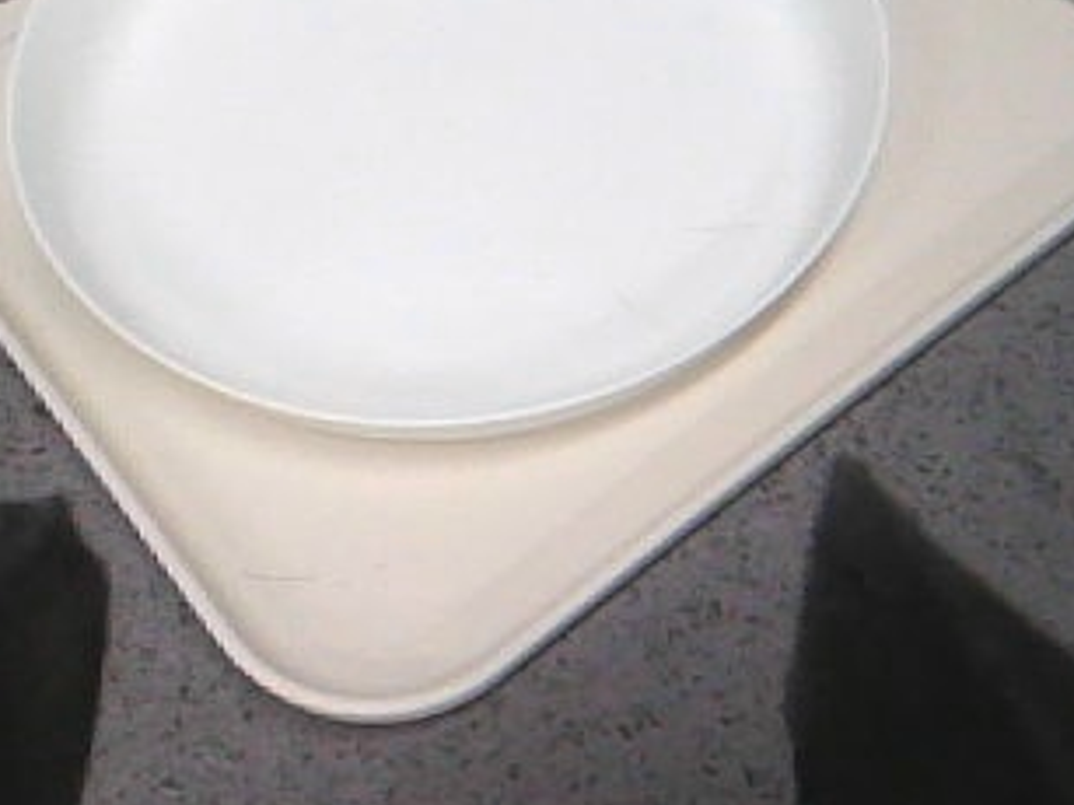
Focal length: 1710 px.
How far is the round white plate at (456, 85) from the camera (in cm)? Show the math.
Actual span ≈ 18.3 cm
Edge pixels: (12, 98), (883, 98)
Apparent span = 883 - 12 = 871 px
Distance from the camera = focal length · actual span / apparent span = 1710 · 18.3 / 871 = 35.9 cm
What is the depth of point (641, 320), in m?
0.337
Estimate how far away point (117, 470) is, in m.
0.320
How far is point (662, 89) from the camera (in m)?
0.372
